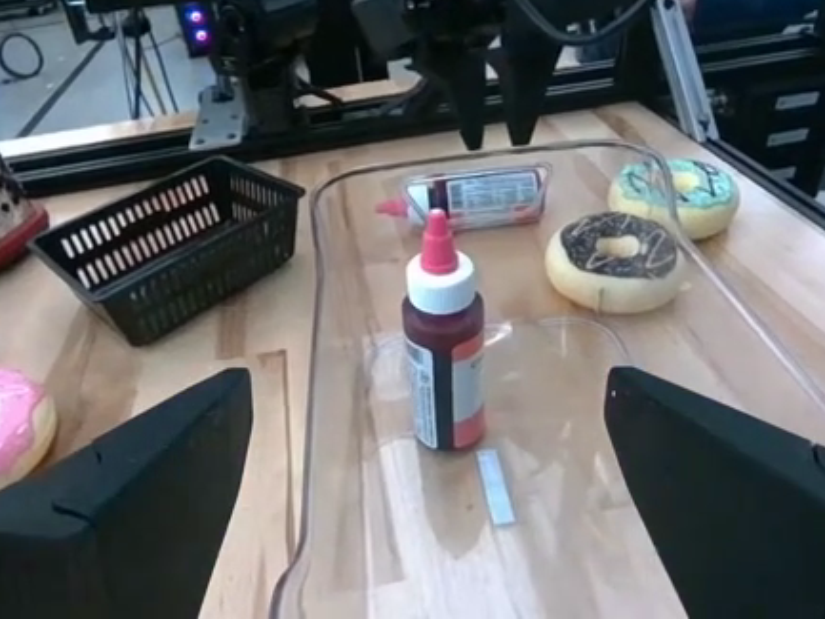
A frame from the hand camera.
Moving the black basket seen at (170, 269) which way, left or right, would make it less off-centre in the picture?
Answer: right
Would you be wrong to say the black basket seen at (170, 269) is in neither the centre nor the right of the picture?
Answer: no
